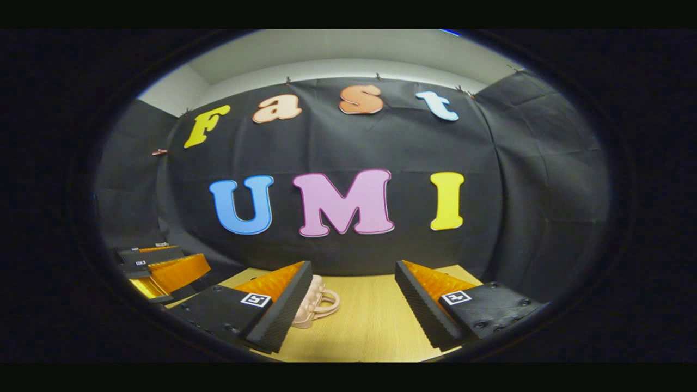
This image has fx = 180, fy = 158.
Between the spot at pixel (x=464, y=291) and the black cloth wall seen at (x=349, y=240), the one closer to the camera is the spot at pixel (x=464, y=291).
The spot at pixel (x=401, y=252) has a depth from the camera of 66 centimetres.
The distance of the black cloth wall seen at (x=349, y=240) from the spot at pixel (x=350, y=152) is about 40 centimetres.
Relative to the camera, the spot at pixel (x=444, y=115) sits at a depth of 67 centimetres.
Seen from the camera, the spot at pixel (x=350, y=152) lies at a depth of 67 centimetres.
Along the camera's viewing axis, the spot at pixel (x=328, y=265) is 69 centimetres out.
